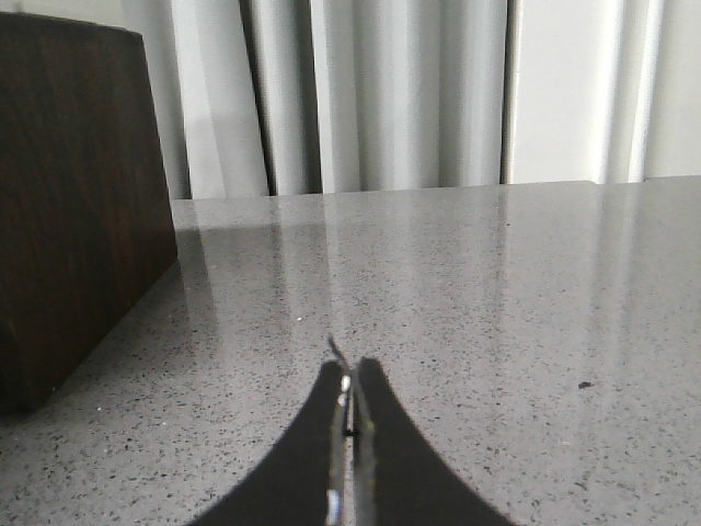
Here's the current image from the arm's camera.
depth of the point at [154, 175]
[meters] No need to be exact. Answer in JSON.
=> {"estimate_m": 0.47}
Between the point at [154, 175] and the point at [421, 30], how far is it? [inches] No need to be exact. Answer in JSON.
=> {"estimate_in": 16}
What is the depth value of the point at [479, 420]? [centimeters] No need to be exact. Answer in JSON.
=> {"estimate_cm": 28}
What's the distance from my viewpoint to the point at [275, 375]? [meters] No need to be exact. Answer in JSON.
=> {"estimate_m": 0.32}
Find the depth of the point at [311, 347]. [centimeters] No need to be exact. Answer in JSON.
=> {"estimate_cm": 35}
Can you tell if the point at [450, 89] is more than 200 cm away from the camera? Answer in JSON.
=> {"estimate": false}
